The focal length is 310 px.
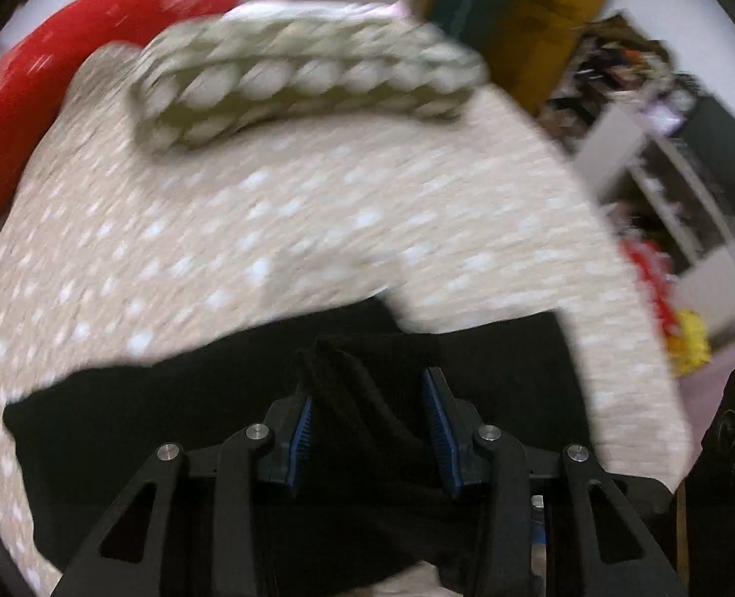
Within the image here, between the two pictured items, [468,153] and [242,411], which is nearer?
[242,411]

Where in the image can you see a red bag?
(648, 275)

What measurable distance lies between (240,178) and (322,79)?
0.126 m

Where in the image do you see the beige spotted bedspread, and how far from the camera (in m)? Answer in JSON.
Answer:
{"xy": [276, 217], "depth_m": 0.218}

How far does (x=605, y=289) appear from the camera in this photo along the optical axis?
0.265 m

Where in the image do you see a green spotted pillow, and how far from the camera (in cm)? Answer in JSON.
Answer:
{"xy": [301, 83], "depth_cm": 23.0}

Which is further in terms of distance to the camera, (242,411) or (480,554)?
(242,411)

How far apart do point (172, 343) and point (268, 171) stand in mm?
164

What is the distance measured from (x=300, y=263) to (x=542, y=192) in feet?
0.988

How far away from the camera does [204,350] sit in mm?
141

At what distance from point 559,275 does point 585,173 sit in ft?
5.216

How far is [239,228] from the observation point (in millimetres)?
208

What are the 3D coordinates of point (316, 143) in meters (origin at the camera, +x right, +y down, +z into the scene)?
(-0.050, -0.152, 0.271)

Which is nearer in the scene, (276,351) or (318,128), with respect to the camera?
(276,351)

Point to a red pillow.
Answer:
(22,102)

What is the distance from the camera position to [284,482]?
0.206 ft

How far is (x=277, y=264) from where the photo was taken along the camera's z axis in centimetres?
20.0

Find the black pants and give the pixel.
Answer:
[127,415]

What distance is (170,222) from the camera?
0.200m

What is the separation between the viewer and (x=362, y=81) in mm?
253

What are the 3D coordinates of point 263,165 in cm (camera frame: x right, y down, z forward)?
(-9.3, -11.8, 24.3)

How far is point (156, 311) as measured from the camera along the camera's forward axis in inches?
6.50
